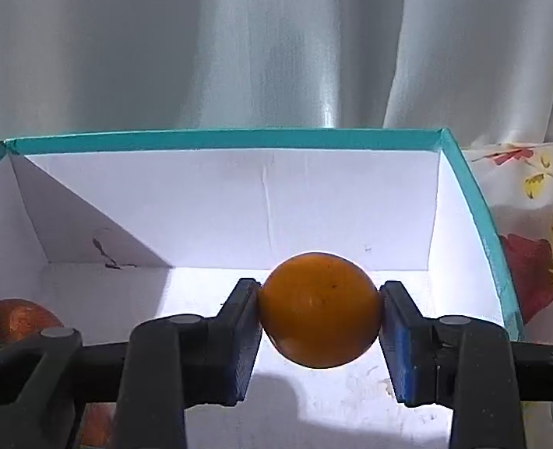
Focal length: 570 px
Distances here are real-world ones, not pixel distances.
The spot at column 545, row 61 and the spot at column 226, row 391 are 17 inches apart.
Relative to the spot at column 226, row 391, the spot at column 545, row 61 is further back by 13 inches.
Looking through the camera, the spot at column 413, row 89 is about 17 inches away.
